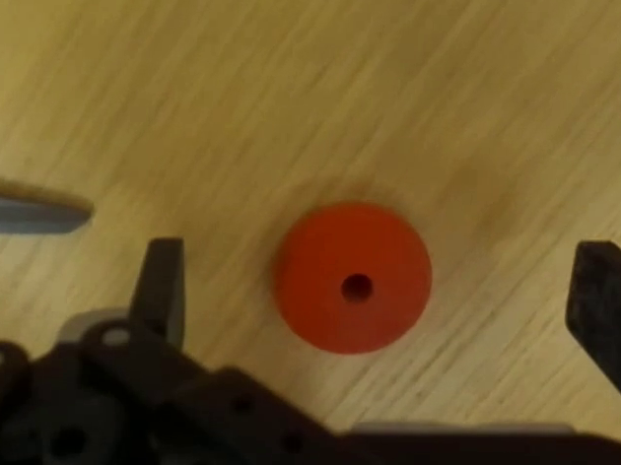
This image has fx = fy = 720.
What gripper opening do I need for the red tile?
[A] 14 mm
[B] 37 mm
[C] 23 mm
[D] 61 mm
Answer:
B
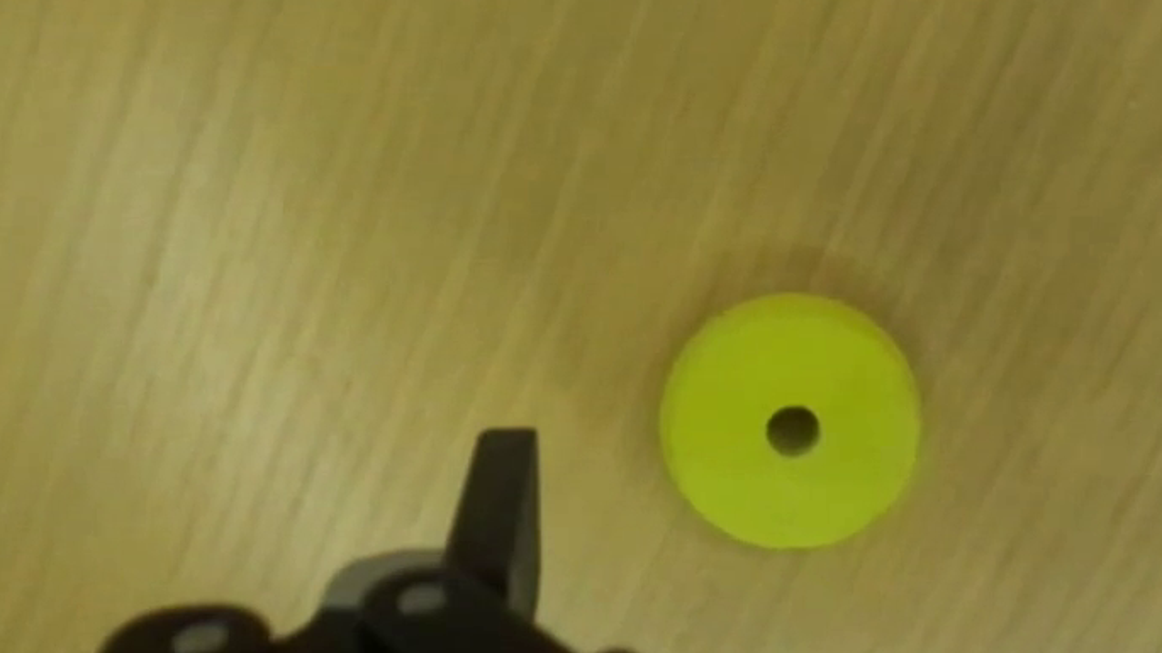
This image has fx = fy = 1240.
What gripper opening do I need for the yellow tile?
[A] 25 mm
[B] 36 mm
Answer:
B
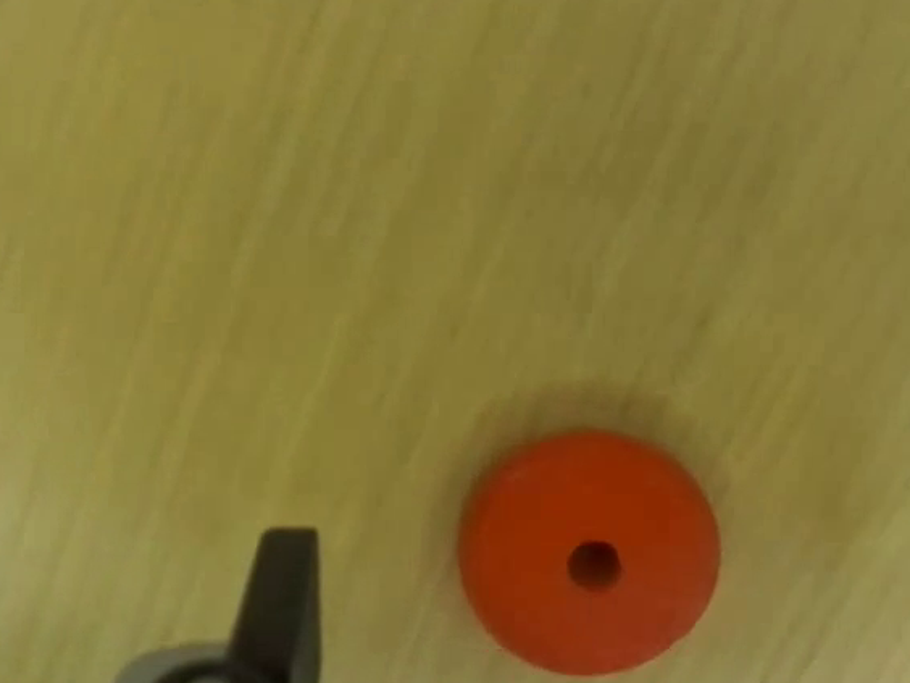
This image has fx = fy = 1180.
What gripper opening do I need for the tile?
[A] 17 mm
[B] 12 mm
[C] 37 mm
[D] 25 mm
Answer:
C
